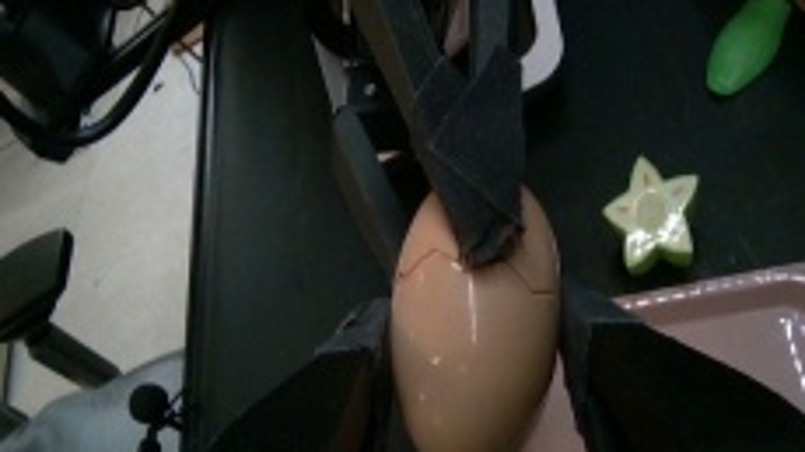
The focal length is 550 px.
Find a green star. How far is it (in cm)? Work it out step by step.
Pixel: (649, 211)
Endpoints: (603, 212), (687, 220)
Size in the image = √((687 - 603)² + (220 - 212)²) = 84 px
Actual size ≈ 4.1 cm
Depth = focal length · actual size / size in the image = 550 · 4.1 / 84 = 26.8 cm
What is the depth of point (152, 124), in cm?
209.7
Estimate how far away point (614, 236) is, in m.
0.319
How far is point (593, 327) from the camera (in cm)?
11.9
